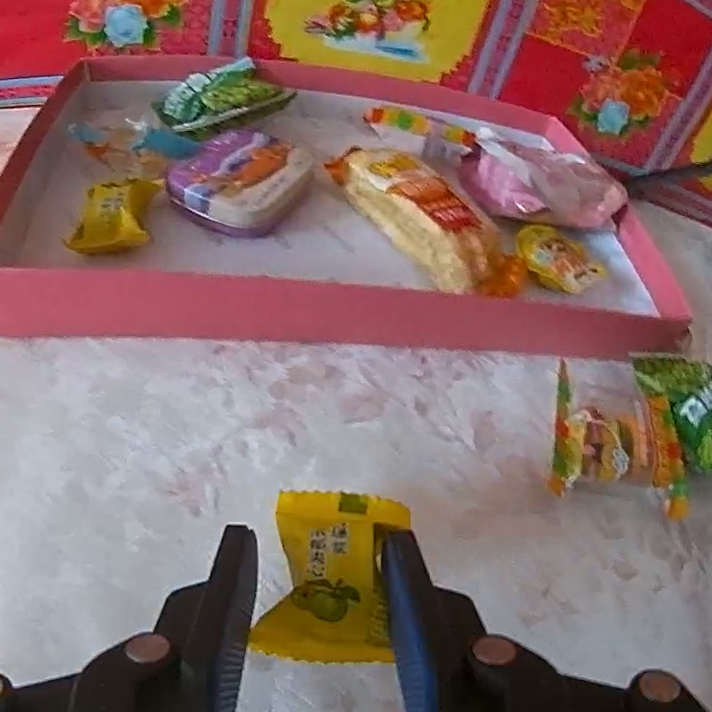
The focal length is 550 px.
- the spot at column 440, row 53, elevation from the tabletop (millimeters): 52
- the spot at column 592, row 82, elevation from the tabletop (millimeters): 66
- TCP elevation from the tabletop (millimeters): 19
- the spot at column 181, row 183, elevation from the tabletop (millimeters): 17
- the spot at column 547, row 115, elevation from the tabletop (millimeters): 34
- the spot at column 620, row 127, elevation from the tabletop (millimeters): 44
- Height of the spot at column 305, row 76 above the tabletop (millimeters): 25
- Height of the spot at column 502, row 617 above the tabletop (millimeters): 0
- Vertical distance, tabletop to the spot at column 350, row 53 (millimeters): 41
